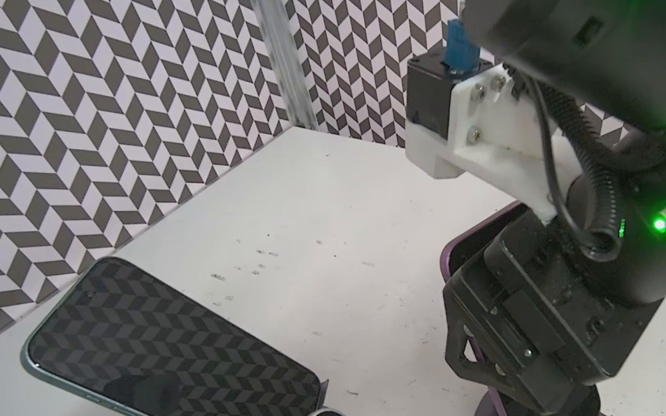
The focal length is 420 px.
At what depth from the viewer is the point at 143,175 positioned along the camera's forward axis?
2.138ft

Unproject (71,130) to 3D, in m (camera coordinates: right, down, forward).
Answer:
(-0.282, -0.072, 0.588)

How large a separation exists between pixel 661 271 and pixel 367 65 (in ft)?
2.04

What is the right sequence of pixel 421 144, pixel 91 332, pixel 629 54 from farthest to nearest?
pixel 91 332, pixel 421 144, pixel 629 54

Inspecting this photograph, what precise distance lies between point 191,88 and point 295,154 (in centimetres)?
15.5

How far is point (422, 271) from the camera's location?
0.44 metres

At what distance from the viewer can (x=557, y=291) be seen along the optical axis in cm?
13.9

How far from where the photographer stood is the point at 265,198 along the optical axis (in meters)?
0.63

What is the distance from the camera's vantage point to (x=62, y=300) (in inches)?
9.29

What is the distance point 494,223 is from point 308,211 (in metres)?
0.38

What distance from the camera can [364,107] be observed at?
0.75 metres

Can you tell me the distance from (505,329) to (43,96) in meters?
0.57

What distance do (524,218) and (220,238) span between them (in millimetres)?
469

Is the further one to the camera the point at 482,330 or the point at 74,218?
the point at 74,218

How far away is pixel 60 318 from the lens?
0.23m

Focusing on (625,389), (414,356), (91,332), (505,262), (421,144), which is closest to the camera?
(505,262)

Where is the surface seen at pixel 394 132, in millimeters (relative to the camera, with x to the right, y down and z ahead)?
(113, -114, 736)

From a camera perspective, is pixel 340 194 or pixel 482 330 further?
pixel 340 194

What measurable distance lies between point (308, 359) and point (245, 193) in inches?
12.29

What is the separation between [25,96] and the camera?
0.56 metres

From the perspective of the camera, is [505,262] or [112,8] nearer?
[505,262]

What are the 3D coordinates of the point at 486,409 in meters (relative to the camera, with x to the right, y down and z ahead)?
(0.120, 0.148, 0.299)

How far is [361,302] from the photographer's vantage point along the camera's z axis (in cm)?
42.8
